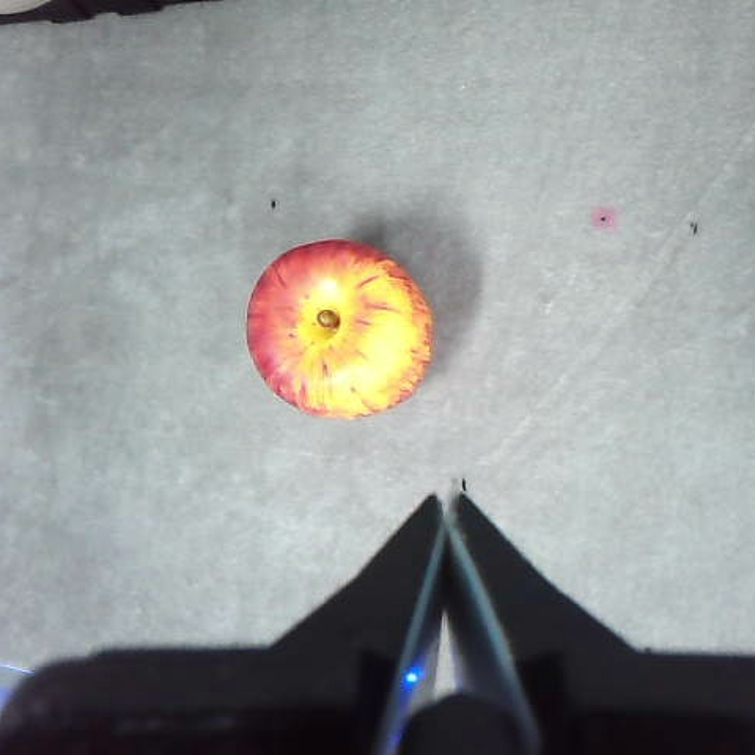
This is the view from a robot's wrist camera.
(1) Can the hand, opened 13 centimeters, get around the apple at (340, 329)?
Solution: Yep
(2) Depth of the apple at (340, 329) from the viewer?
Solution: About 28.2 centimeters
